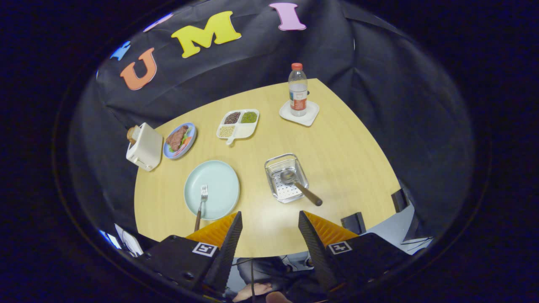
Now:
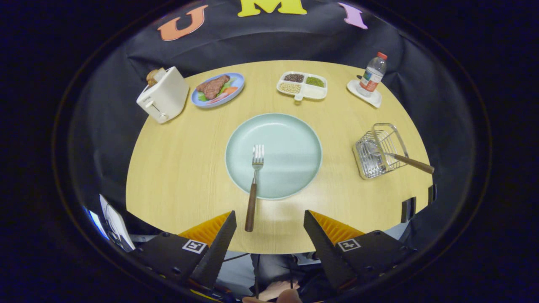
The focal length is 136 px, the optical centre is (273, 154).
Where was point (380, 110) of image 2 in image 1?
[313, 127]
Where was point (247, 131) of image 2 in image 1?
[196, 176]
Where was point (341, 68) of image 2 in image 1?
[283, 88]
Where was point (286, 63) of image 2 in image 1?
[232, 100]
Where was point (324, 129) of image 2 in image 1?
[248, 165]
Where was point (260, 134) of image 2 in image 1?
[204, 177]
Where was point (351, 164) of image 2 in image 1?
[271, 192]
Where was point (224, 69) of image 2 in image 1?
[186, 115]
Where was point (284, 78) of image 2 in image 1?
[225, 121]
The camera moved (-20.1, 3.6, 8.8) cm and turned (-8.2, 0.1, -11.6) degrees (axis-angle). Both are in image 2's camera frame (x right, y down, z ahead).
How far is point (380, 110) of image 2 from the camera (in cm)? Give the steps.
Same point in image 1: (313, 127)
Lens distortion: too large to triangulate
Estimated depth ≈ 33.2 cm
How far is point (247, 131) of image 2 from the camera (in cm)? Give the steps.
Same point in image 1: (196, 176)
Lens distortion: too large to triangulate
Estimated depth ≈ 31.0 cm
